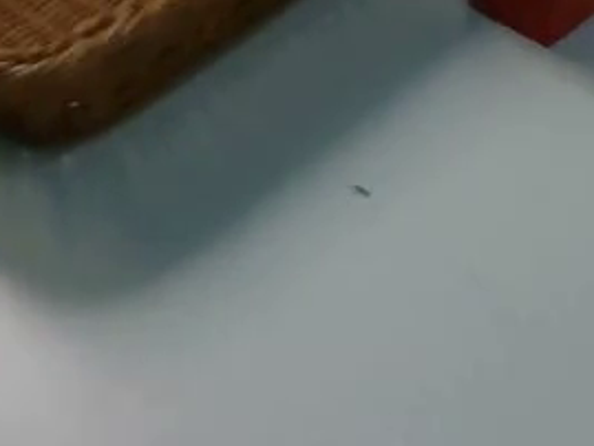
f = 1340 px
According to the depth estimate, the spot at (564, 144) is 22.2 inches from the camera.
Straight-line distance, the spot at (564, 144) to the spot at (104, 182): 7.6 inches.
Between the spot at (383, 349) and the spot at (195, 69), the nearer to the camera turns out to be the spot at (383, 349).
